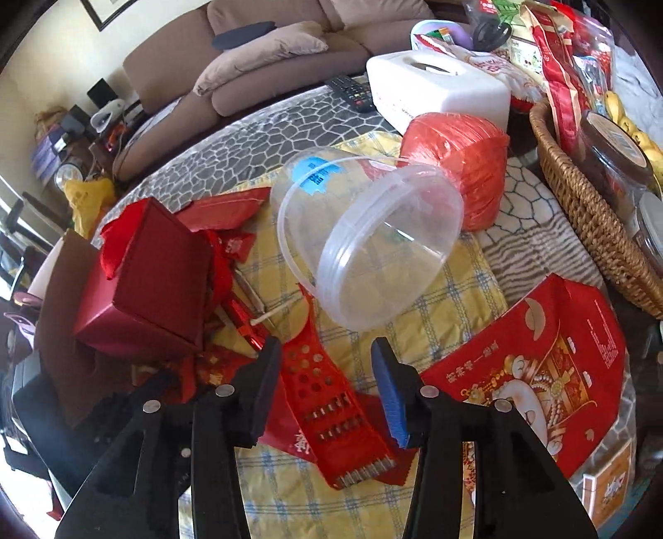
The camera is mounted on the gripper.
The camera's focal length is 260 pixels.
* **estimated 3D distance, the point at (183,202) to the printed red bag @ (535,369):** 49.6 centimetres
* **estimated 3D distance, the point at (458,321) to the bench @ (257,137):** 42.6 centimetres
* **estimated 3D distance, the point at (254,289) to the yellow checked cloth @ (448,286):** 18.0 centimetres
* **estimated 3D distance, the grater @ (327,398) to the point at (459,120):** 23.1 centimetres
* **estimated 3D distance, the white tissue box @ (435,87) to the point at (493,277):** 18.5 centimetres
